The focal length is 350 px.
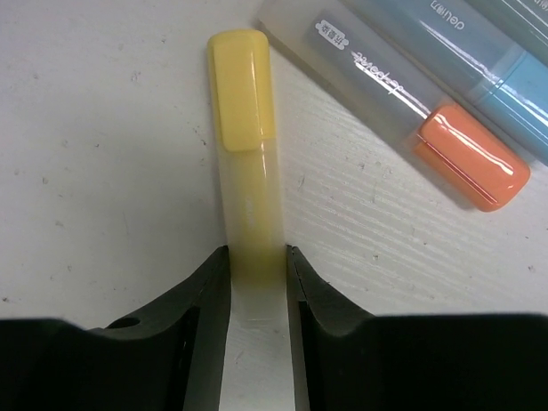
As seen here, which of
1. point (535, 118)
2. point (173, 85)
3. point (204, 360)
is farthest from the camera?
point (173, 85)

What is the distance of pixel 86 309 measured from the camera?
0.529 feet

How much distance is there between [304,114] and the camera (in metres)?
0.142

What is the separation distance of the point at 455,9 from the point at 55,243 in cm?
18.5

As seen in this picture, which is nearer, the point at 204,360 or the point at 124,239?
the point at 204,360

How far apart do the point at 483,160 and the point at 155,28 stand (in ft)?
0.443

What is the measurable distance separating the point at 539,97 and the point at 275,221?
102mm

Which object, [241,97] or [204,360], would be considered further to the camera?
[241,97]

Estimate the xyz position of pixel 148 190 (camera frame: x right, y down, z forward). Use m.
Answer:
(-0.054, -0.006, 0.151)

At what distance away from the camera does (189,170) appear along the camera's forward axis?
148mm

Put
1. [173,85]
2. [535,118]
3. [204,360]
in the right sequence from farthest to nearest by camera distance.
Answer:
[173,85] → [535,118] → [204,360]

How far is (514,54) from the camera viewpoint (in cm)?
11.9

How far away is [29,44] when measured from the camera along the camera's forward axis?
14.4 centimetres

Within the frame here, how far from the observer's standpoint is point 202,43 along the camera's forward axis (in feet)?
0.460

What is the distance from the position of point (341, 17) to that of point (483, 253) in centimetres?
11.0

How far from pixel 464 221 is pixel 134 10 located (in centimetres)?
15.9

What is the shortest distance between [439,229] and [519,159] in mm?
38

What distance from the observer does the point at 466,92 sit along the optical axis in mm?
125

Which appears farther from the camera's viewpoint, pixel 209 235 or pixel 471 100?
pixel 209 235

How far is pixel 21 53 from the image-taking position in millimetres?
145

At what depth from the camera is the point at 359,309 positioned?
0.082 meters

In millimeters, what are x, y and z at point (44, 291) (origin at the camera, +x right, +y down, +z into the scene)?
(-107, 40, 161)

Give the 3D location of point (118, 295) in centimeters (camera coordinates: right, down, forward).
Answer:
(-7.1, 4.1, 15.9)
